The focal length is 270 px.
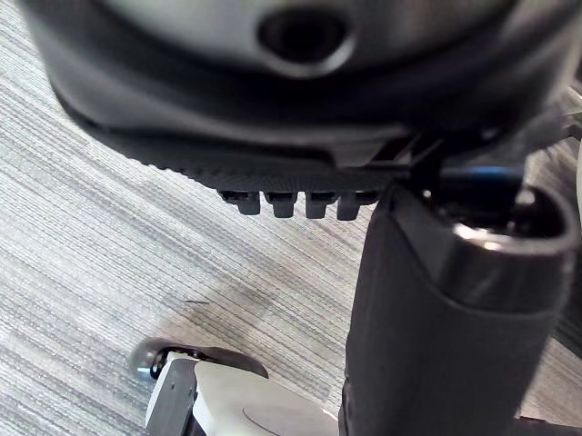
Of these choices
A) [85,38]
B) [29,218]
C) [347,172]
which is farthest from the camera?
[29,218]

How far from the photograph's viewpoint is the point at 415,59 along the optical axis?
0.126ft

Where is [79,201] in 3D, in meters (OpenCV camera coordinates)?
(-0.333, -0.043, 0.407)

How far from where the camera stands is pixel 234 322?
1.380 ft

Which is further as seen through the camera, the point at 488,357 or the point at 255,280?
the point at 255,280

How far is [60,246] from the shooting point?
39.0 centimetres

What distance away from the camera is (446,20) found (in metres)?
0.034

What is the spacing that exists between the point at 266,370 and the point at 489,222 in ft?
1.426

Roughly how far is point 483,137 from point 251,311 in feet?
1.394

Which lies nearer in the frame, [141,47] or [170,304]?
[141,47]

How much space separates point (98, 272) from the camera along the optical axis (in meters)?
0.396

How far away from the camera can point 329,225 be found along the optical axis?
50.8 centimetres

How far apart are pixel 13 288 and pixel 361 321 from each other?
510 millimetres

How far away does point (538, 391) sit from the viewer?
0.534 m

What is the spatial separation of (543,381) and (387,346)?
74.1 centimetres

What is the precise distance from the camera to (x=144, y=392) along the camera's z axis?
0.378m

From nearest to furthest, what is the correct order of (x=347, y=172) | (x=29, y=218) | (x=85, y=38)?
(x=85, y=38) → (x=347, y=172) → (x=29, y=218)

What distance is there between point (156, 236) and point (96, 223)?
0.085 metres

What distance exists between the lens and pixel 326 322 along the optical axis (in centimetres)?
45.7

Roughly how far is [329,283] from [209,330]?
208mm

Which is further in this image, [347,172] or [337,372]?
[337,372]

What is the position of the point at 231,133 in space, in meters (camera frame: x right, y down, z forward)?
(-0.013, -0.018, 0.050)

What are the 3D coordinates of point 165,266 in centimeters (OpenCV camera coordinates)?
(-20.9, 5.6, 41.7)
